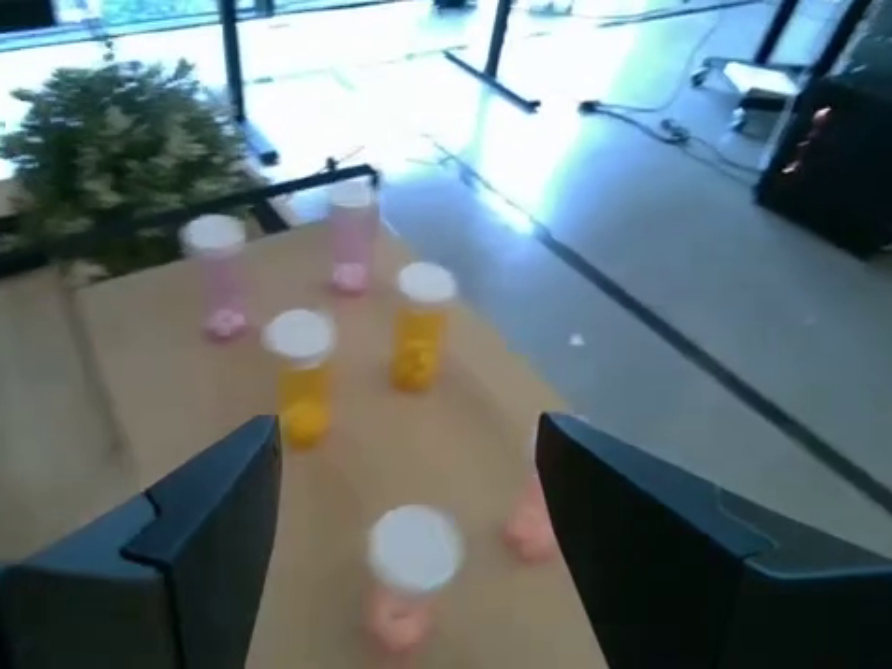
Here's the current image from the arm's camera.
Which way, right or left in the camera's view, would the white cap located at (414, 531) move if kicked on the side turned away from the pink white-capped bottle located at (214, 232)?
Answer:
left
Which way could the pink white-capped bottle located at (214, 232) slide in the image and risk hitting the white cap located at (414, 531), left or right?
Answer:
right
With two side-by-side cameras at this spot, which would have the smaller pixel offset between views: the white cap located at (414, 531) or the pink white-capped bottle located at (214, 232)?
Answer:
the pink white-capped bottle
